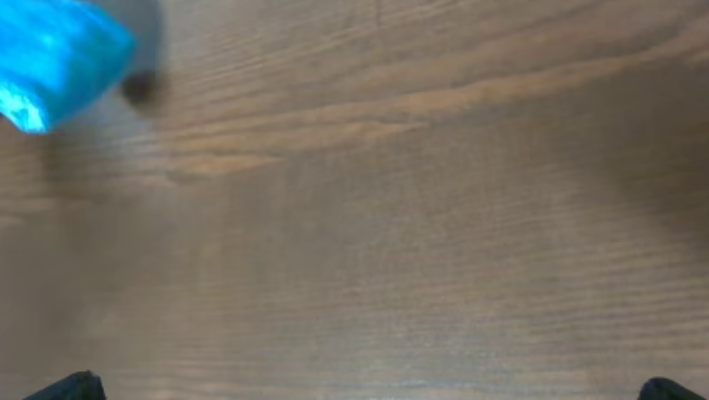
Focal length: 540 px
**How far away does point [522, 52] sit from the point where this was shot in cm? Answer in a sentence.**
Point [522, 52] sits 31.6 centimeters from the camera.

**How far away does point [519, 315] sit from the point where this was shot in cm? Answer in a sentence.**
Point [519, 315] sits 27.1 centimeters from the camera.

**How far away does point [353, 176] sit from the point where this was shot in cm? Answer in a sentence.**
Point [353, 176] sits 34.1 centimeters from the camera.

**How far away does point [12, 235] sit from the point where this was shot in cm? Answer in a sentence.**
Point [12, 235] sits 48.1 centimeters from the camera.

